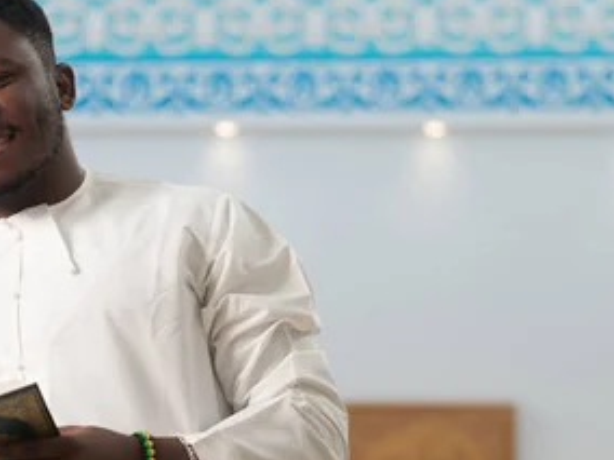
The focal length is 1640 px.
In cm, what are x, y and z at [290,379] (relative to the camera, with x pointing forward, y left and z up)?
(164, 2, -15)

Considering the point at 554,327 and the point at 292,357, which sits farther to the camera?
the point at 554,327

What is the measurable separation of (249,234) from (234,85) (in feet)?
11.9

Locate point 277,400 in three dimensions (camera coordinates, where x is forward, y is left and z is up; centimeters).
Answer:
(162, 3, -17)

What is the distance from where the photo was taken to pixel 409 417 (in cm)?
513

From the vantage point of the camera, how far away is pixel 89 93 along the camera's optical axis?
5.31 metres

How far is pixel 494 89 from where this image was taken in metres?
5.30

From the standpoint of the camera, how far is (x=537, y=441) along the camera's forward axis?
16.8 ft

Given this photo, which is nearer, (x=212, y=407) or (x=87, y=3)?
(x=212, y=407)

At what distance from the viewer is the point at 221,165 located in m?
5.28

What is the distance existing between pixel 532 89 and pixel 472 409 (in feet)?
3.44

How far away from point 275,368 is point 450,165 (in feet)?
12.0

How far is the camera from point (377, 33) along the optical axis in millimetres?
5329

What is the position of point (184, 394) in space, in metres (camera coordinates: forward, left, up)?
(1.67, 0.12, -0.17)

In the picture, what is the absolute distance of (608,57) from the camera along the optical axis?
5.30 meters

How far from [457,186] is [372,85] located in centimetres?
43

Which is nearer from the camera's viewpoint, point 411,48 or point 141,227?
point 141,227

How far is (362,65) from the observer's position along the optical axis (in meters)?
5.32

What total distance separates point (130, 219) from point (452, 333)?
3.50m

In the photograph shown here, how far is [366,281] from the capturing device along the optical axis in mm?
5214

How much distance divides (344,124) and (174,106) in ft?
1.83
